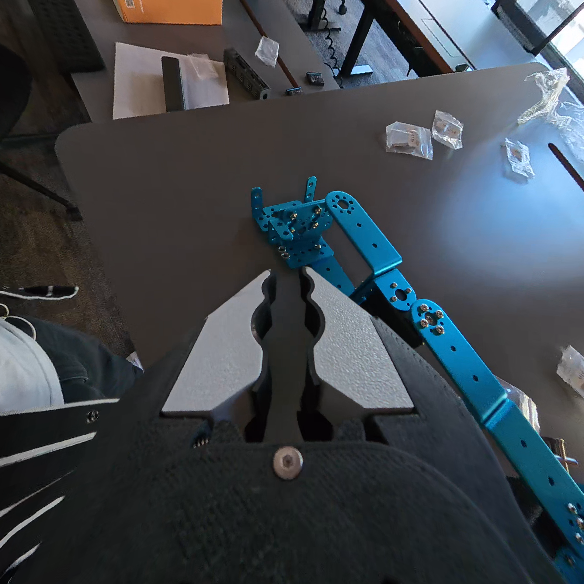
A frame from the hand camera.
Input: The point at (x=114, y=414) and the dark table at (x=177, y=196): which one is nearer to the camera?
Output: The point at (x=114, y=414).
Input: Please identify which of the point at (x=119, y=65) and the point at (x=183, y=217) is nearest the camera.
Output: The point at (x=183, y=217).
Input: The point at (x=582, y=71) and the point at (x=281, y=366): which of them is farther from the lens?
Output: The point at (x=582, y=71).
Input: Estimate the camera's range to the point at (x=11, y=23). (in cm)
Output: Around 138.0 cm.
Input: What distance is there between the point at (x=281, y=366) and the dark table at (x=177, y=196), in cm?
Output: Around 15.7 cm.
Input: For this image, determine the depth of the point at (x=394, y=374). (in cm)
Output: Around 7.3 cm.
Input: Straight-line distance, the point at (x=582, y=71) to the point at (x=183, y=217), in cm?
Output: Around 380.9 cm.
